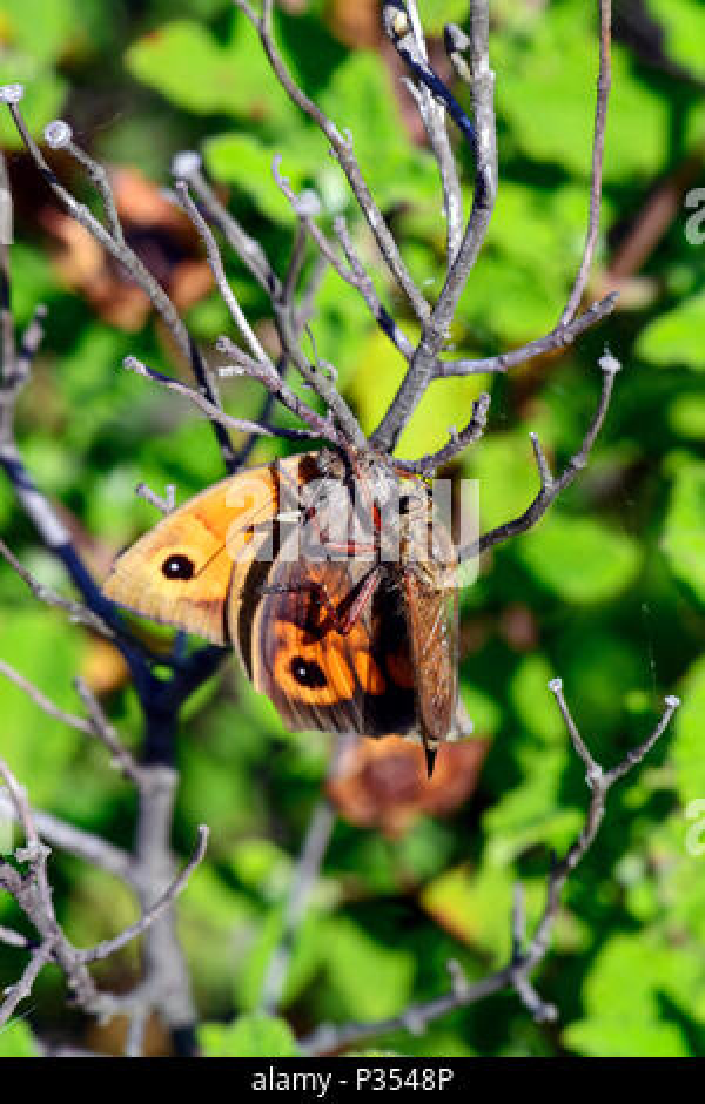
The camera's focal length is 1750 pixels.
> please estimate depth for the butterfly at (316, 590)
In inches, please. Roughly is fine. Leave out the unit.
6
